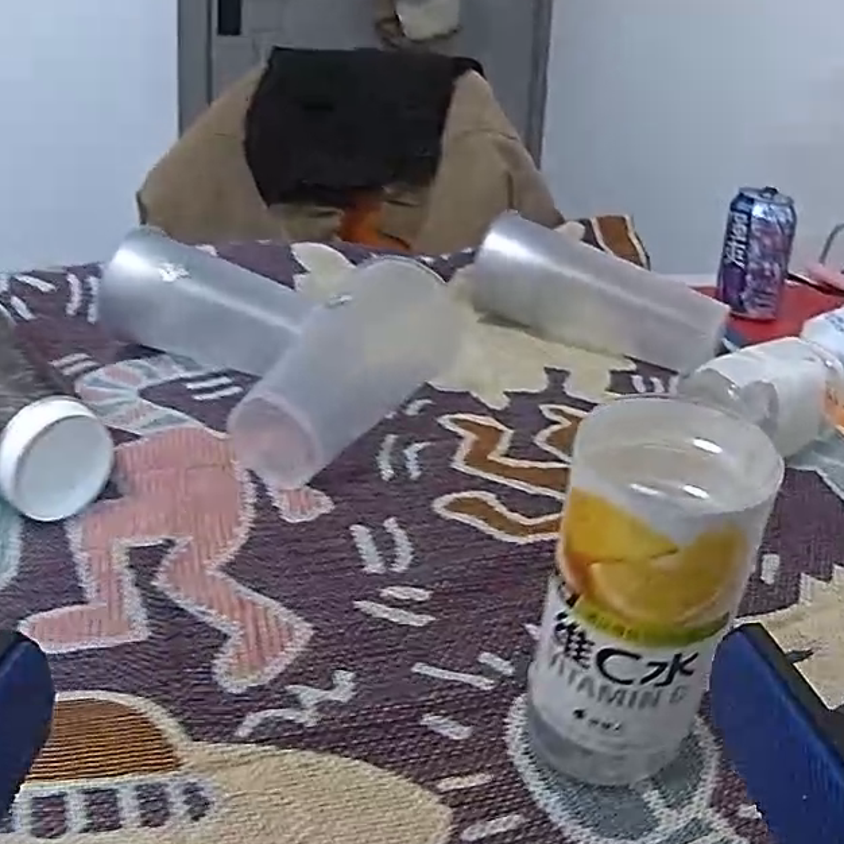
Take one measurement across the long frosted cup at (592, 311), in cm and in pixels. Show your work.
Physical size ≈ 7.1 cm
Edges: (578, 345), (615, 258)
Size in the image = √((615 − 578)² + (345 − 258)²) = 95 px
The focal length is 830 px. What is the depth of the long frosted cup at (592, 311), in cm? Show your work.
Distance = focal length × physical size ÷ size in the image = 830 × 7.1 ÷ 95 = 62.0 cm
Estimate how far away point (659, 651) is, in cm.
22.9
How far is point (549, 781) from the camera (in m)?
0.274
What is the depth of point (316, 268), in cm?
67.2
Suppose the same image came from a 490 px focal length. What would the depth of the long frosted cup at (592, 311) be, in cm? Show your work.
Distance = focal length × physical size ÷ size in the image = 490 × 7.1 ÷ 95 = 36.6 cm
